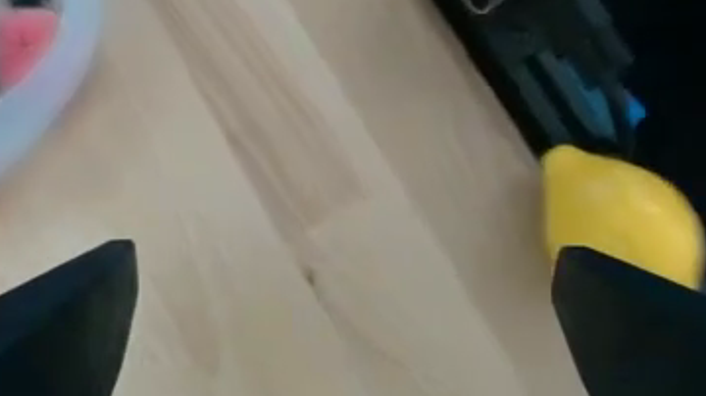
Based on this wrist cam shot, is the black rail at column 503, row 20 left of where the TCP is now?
No.
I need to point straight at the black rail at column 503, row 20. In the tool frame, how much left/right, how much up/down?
Right: 0.073 metres, up: 0.025 metres.
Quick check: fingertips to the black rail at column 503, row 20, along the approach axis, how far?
0.140 metres.
